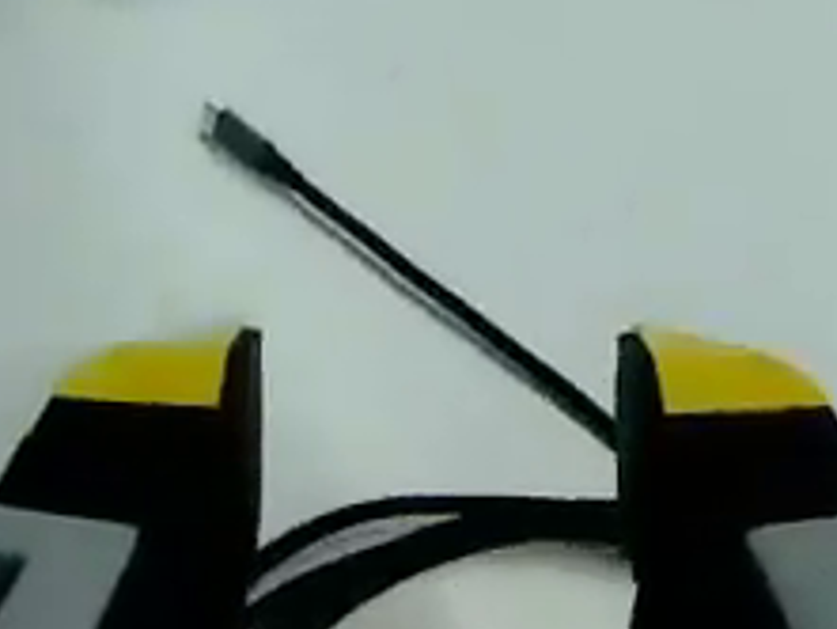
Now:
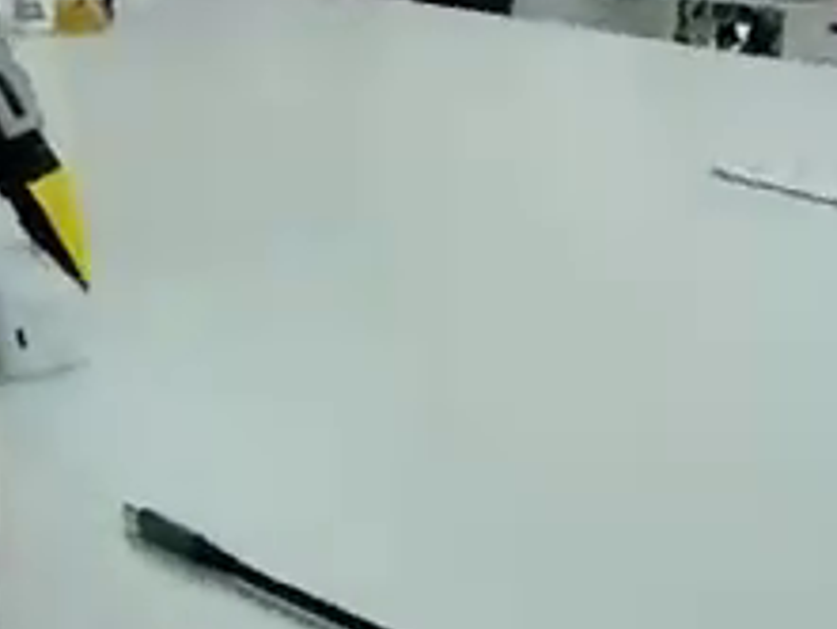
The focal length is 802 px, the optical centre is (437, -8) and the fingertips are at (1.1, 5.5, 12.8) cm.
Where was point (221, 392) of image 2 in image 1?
[310, 15]
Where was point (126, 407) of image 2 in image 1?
[217, 9]
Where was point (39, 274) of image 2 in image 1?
out of view
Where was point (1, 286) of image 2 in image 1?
out of view
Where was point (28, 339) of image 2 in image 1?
out of view
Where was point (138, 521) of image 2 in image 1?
[216, 121]
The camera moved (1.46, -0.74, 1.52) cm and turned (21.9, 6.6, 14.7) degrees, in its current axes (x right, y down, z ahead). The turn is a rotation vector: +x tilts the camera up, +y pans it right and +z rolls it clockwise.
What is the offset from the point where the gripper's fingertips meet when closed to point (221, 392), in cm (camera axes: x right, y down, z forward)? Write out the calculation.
In image 1: (310, 15)
Lens distortion: too large to triangulate
Depth by eye ≈ 25.7 cm
Right of the camera ≈ -7.8 cm
Down from the camera ≈ 14.5 cm
Offset = (right, down, depth) - fingertips = (-7.8, 14.5, 25.7) - (1.1, 5.5, 12.8) = (-8.9, 9.0, 12.9) cm
Is that point where the fingertips would close? no
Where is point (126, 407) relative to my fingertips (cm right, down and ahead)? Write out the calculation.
In image 1: (217, 9)
Lens distortion: too large to triangulate
Depth by eye ≈ 23.7 cm
Right of the camera ≈ -10.8 cm
Down from the camera ≈ 14.5 cm
Offset = (right, down, depth) - fingertips = (-10.8, 14.5, 23.7) - (1.1, 5.5, 12.8) = (-11.9, 9.0, 10.9) cm
Is that point where the fingertips would close? no
